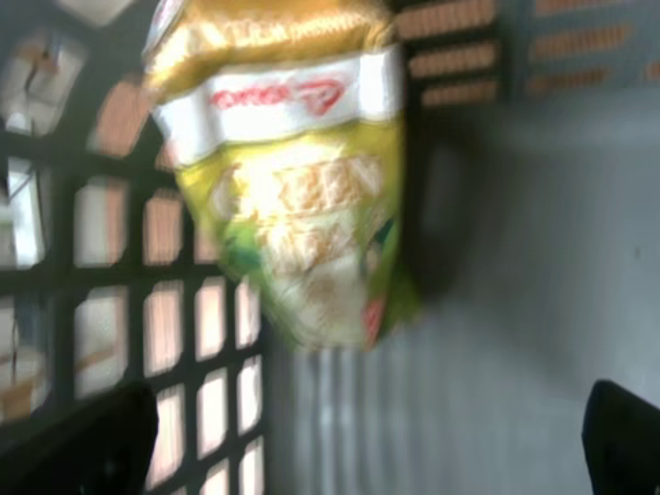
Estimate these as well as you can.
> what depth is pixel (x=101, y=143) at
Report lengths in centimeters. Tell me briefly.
About 12.4 centimeters.
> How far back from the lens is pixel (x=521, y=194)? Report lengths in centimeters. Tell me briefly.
It's 17.4 centimeters away.
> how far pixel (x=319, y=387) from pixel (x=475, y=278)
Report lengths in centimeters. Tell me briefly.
The distance is about 8.5 centimeters.
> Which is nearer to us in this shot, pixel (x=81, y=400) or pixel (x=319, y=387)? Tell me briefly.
Looks like pixel (x=81, y=400).
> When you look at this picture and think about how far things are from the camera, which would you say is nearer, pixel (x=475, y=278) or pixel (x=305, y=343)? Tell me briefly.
Pixel (x=305, y=343) is closest.
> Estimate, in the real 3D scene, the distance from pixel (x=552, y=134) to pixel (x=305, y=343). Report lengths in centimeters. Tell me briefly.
Around 12.2 centimeters, point to point.
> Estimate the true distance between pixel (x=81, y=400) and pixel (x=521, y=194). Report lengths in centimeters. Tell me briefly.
They're about 16.4 centimeters apart.
